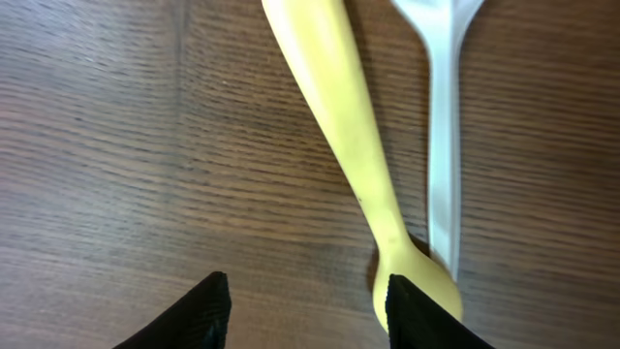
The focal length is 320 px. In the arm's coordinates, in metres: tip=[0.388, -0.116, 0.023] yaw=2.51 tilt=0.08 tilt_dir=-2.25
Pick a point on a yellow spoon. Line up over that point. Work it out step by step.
Yellow spoon: at (308, 22)
Going straight down, the gripper lands at: (306, 234)
Error right in the image: about 0.001 m
Error up in the image: about 0.075 m
Image right, in the arm's axes = (cos(yaw), sin(yaw)) = (cos(2.51), sin(2.51)) = (-0.807, 0.590)
Image up, in the arm's axes = (-sin(yaw), cos(yaw)) = (-0.590, -0.807)
Move = error right * image right + error up * image up = 0.001 * (-0.807, 0.590) + 0.075 * (-0.590, -0.807) = (-0.045, -0.060) m
Target = tip + move = (0.388, -0.116) + (-0.045, -0.060) = (0.343, -0.176) m
Distance to move = sqrt((-0.045)^2 + (-0.060)^2) = 0.075 m
Already lined up (within 0.02 m)? 0.075 >= 0.02, so no
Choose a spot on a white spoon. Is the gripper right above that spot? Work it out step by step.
White spoon: at (440, 17)
Going straight down, the gripper lands at: (306, 234)
Error right in the image: about 0.040 m
Error up in the image: about 0.078 m
Image right, in the arm's axes = (cos(yaw), sin(yaw)) = (cos(2.51), sin(2.51)) = (-0.807, 0.590)
Image up, in the arm's axes = (-sin(yaw), cos(yaw)) = (-0.590, -0.807)
Move = error right * image right + error up * image up = 0.040 * (-0.807, 0.590) + 0.078 * (-0.590, -0.807) = (-0.078, -0.039) m
Target = tip + move = (0.388, -0.116) + (-0.078, -0.039) = (0.310, -0.155) m
Distance to move = sqrt((-0.078)^2 + (-0.039)^2) = 0.087 m
Lined up (within 0.02 m)? 0.087 >= 0.02, so no
